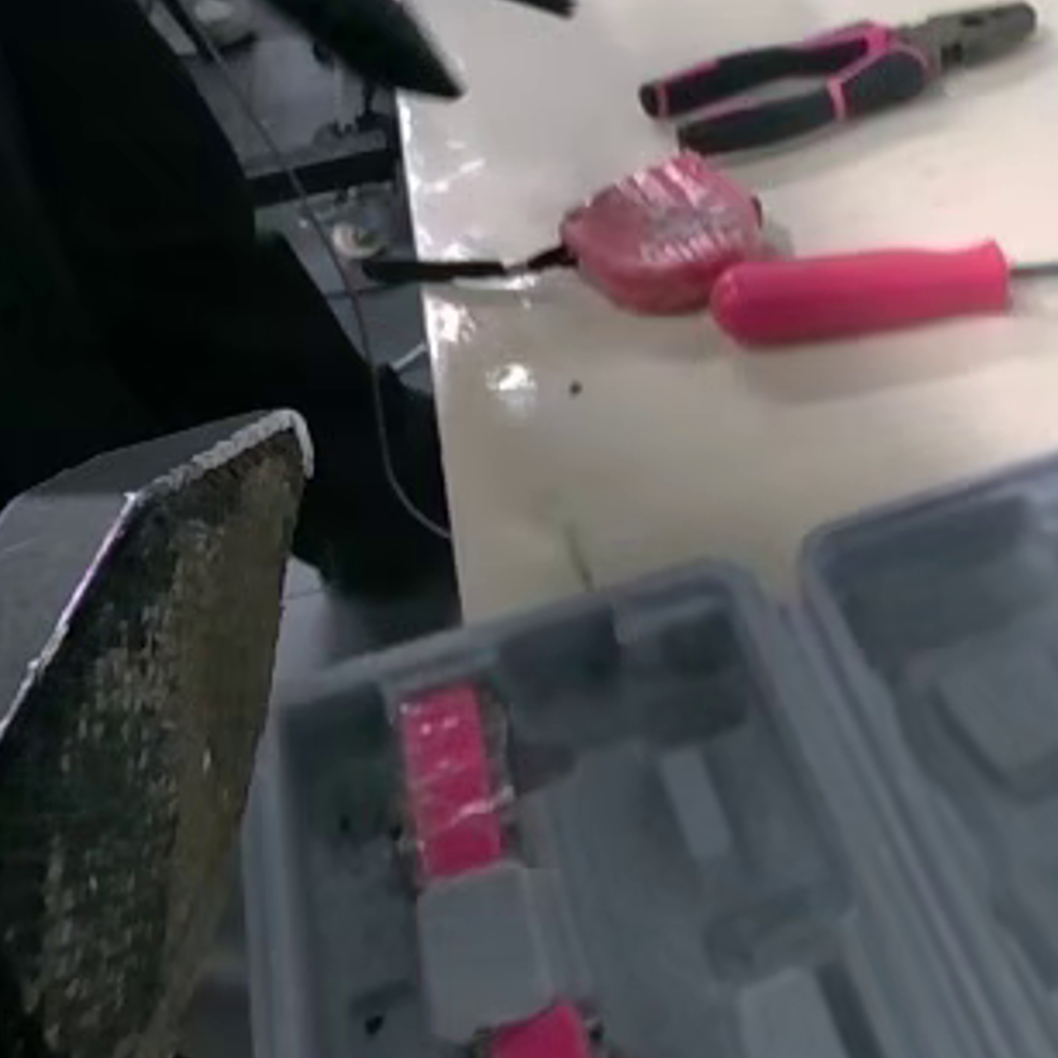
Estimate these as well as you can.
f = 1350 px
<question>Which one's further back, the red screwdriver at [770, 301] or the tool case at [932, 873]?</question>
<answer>red screwdriver</answer>
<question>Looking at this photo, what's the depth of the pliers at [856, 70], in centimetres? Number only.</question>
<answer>49</answer>
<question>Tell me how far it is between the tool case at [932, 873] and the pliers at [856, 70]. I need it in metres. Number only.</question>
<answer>0.31</answer>
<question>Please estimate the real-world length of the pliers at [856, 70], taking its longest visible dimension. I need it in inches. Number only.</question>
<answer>6</answer>
